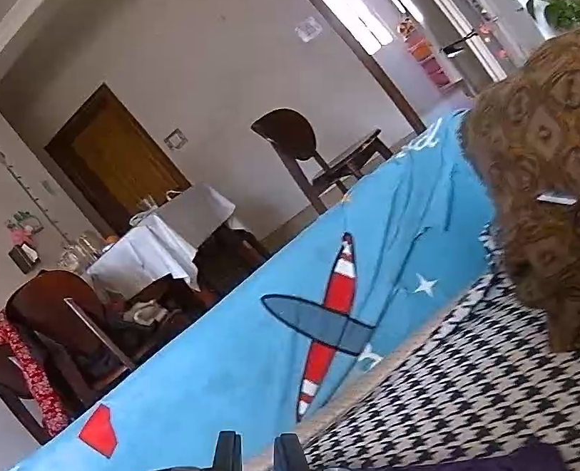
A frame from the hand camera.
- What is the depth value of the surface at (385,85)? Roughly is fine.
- The camera is 13 feet from the surface at (385,85).
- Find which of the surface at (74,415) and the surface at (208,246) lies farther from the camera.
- The surface at (208,246) is the more distant one.
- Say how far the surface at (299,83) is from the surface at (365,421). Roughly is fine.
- My estimate is 13 feet.
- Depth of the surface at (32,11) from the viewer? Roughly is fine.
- Somewhere near 9 feet.
